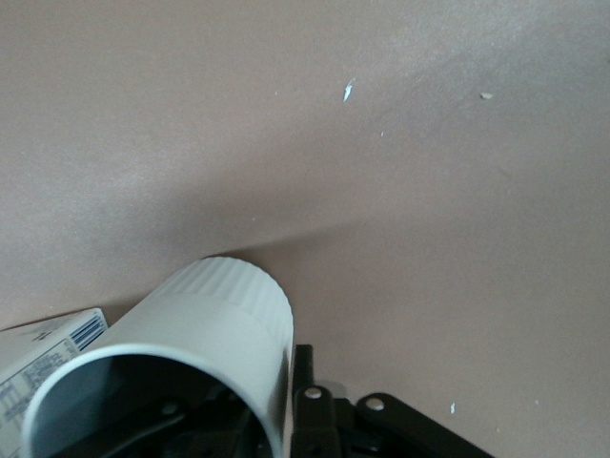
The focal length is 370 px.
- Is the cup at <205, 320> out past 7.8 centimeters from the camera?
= yes
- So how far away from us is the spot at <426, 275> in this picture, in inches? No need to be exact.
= 7
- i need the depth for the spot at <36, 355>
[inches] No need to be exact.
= 6
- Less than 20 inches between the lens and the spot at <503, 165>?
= yes
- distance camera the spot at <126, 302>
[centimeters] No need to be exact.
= 20
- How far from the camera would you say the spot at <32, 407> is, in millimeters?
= 114
